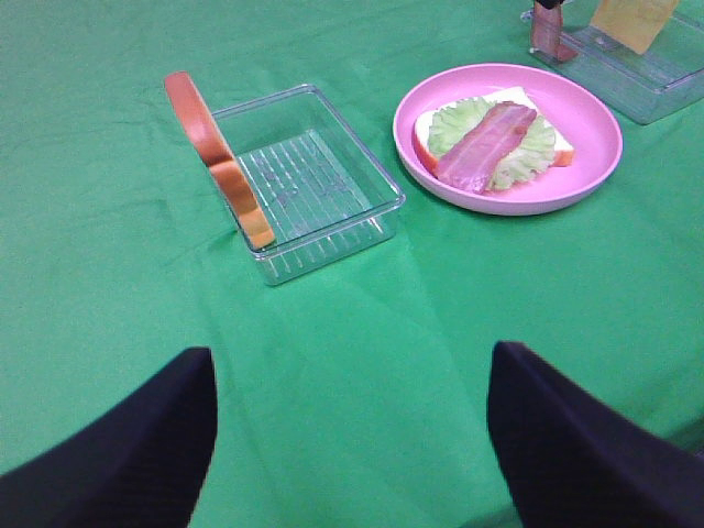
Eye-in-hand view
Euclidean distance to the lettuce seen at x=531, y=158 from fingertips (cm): 42.0
